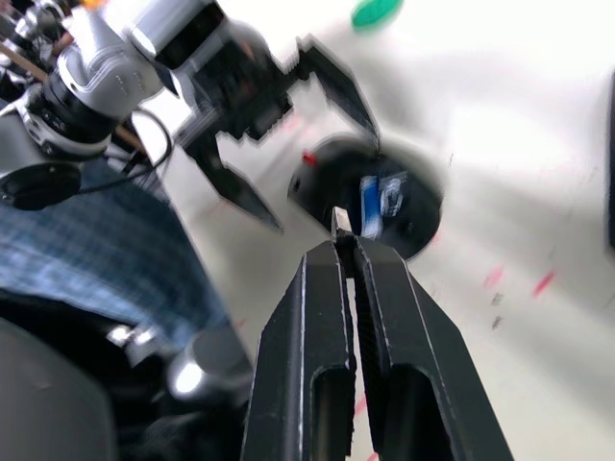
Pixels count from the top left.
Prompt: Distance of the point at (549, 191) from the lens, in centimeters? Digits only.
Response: 17.4

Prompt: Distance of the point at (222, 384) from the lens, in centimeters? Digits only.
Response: 38.4

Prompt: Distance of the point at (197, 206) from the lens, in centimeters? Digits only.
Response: 34.0

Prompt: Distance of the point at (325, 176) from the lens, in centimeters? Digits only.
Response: 22.3

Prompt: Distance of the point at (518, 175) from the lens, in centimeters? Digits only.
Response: 18.6

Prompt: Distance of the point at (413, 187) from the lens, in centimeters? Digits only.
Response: 19.5

